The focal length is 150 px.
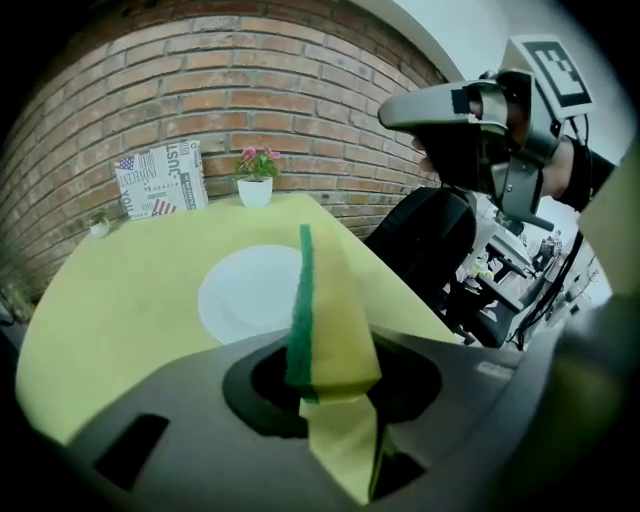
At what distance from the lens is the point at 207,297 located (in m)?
0.143

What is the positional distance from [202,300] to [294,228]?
0.682ft

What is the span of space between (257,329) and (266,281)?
2.56 inches

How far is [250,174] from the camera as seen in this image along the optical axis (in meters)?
0.313

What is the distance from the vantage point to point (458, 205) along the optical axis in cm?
35.7

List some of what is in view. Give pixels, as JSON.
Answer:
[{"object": "cloth", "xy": [335, 311]}]

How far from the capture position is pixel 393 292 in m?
0.201

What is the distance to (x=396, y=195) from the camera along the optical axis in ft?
2.397

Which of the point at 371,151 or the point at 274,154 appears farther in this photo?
the point at 371,151

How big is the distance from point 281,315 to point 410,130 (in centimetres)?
22.5

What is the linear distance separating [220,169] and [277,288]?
1.303 feet

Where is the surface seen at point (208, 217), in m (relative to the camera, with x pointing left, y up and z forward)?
(0.270, 0.086, 0.297)

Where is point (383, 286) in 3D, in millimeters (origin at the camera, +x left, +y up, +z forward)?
(-86, -47, 208)

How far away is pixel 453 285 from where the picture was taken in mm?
395

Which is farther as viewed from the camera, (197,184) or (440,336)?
(197,184)

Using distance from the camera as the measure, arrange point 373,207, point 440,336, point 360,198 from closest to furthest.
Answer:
point 440,336 → point 360,198 → point 373,207

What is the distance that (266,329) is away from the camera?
0.446 ft

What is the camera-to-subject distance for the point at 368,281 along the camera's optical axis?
213 millimetres
